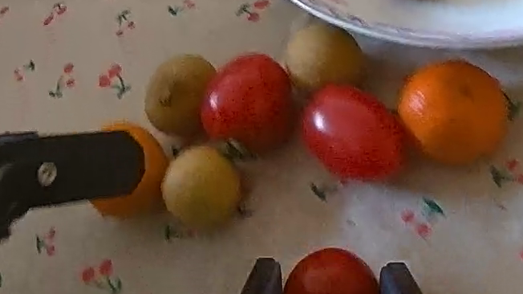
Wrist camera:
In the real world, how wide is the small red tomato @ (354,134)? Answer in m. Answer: roughly 0.032 m
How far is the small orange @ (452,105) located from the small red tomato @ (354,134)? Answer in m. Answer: roughly 0.030 m
